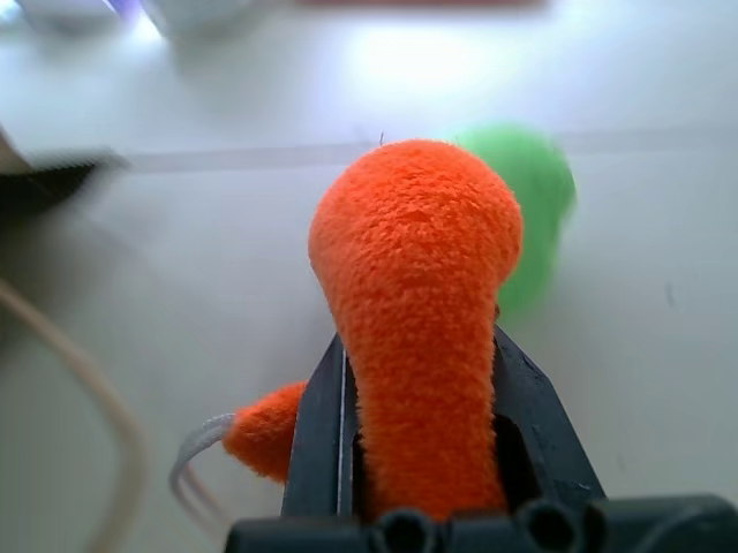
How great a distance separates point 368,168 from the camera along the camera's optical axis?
0.084 m

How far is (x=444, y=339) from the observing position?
0.210 feet

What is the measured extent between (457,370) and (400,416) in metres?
0.010

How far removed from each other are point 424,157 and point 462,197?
0.038 ft

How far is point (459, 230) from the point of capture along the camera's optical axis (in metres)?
0.073

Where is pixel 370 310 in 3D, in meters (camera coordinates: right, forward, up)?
(0.001, 0.068, -0.005)

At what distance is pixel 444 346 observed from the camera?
6.4 cm

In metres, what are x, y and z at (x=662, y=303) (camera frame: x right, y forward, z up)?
(0.110, 0.166, -0.009)

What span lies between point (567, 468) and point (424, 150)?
0.186 ft

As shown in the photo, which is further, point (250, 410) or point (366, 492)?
point (250, 410)

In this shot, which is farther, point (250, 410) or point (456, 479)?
point (250, 410)

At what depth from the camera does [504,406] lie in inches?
2.65

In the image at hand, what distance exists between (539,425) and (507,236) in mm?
34

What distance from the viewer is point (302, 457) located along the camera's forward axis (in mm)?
64

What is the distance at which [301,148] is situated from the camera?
246 mm

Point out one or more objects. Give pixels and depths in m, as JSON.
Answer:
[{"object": "orange toy", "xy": [416, 310], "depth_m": 0.065}]

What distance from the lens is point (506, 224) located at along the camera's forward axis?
0.083 m
